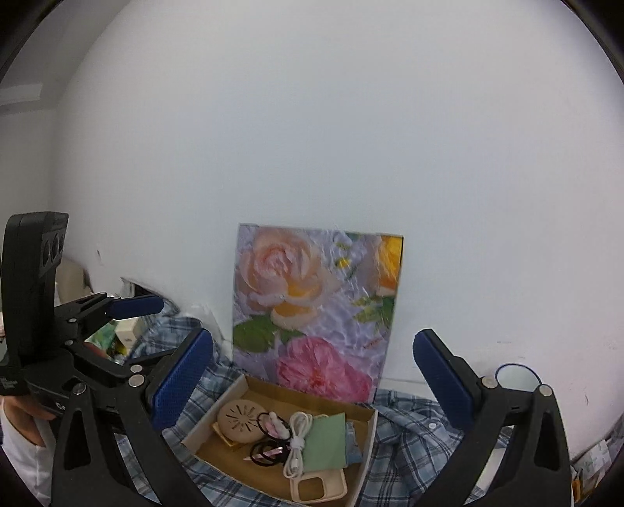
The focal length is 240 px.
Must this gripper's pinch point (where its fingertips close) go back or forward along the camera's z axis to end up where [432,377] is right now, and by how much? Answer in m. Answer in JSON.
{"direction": "back", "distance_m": 0.045}

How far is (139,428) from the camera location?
40mm

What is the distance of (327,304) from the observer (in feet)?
1.246

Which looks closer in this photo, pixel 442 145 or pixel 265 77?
pixel 442 145

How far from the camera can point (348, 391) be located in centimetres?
36.7

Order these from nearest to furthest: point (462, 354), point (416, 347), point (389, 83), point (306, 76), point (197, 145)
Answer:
point (416, 347)
point (389, 83)
point (306, 76)
point (462, 354)
point (197, 145)

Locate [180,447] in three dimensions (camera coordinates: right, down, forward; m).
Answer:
(-0.199, 0.285, 0.242)

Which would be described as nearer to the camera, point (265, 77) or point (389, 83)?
point (389, 83)

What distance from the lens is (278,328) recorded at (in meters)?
0.415

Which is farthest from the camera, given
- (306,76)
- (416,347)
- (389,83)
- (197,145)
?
(197,145)

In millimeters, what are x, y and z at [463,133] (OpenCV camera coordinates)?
(240, -200, 282)

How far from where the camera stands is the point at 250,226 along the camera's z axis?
0.434 metres

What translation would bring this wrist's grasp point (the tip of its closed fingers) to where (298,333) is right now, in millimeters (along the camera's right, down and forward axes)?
(-21, 88, 270)

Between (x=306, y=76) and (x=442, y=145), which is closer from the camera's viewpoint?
(x=442, y=145)

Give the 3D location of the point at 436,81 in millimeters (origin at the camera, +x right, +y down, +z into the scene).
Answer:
(205, -292, 269)

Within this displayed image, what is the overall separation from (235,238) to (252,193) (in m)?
0.097

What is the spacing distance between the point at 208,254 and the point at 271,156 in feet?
0.836

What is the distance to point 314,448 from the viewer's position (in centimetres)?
25.3

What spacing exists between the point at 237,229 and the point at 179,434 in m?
0.400

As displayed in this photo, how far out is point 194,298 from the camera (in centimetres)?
55.6

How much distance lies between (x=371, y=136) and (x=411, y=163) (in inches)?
2.99

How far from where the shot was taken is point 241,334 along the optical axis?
44.7cm

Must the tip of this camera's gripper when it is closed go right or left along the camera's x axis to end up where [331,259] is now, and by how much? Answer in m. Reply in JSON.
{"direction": "right", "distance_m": 0.032}

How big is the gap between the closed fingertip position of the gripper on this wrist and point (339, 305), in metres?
0.250

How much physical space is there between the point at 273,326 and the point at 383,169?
1.067 ft

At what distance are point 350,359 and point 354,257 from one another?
16.5 cm

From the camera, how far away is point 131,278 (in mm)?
668
